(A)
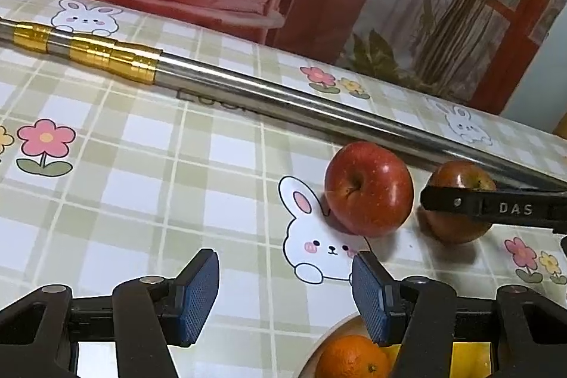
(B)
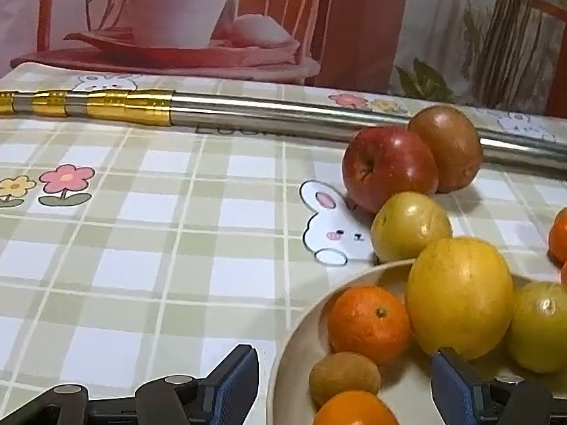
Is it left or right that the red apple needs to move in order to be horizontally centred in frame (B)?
Left.

